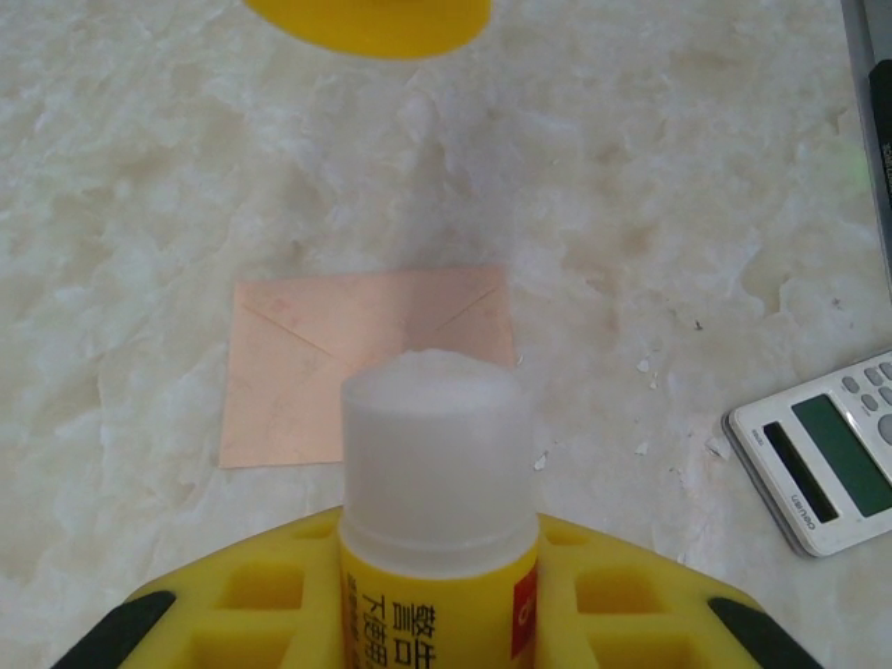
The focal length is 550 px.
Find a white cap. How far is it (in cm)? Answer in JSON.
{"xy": [438, 435], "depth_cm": 5.8}
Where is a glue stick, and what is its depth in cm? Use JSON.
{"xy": [438, 530], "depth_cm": 5.9}
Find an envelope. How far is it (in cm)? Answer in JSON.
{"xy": [304, 333], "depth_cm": 31.6}
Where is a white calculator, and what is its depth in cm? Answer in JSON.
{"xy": [813, 445], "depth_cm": 27.3}
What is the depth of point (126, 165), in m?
0.369
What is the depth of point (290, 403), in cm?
29.9
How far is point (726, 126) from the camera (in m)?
0.379
